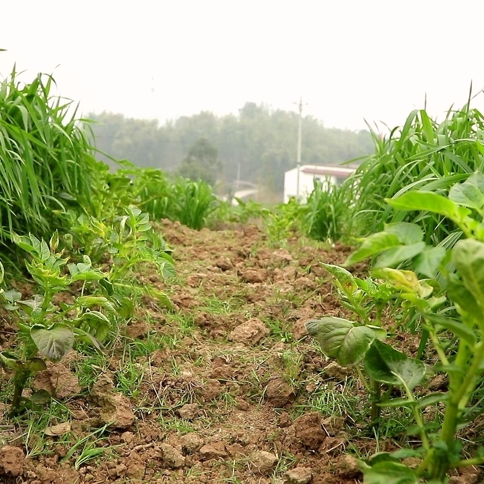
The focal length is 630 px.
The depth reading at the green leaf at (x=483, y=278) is 59.5 cm.
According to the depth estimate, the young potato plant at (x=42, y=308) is 84.4 cm from the camera.
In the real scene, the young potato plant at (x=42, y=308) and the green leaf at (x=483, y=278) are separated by 54.7 cm, point to point.
